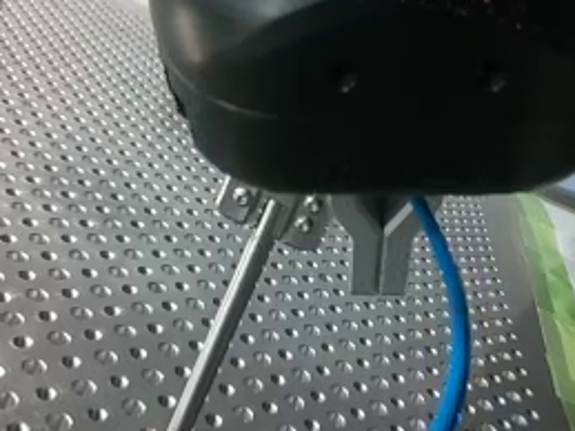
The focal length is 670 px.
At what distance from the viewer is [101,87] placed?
540 millimetres

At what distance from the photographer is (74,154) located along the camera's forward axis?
425 mm

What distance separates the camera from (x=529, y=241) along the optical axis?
2.042 feet

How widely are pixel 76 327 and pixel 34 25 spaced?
404mm

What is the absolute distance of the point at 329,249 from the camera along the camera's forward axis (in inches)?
17.64

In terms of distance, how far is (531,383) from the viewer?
1.280 ft

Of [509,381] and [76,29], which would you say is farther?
[76,29]

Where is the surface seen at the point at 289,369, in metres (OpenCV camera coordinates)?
(0.001, 0.073, 0.315)

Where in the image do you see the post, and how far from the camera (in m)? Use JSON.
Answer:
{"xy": [212, 352], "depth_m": 0.217}

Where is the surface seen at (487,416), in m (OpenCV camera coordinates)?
(0.104, 0.104, 0.342)

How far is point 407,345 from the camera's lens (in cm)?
37.4

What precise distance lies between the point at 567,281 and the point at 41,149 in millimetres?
429

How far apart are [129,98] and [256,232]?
0.374 meters

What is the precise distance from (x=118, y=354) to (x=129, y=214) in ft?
0.397

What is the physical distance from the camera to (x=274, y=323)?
34.5 cm

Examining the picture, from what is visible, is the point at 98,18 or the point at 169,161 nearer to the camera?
the point at 169,161

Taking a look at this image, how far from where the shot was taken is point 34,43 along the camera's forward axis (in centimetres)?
56.9

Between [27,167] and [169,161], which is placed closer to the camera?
[27,167]
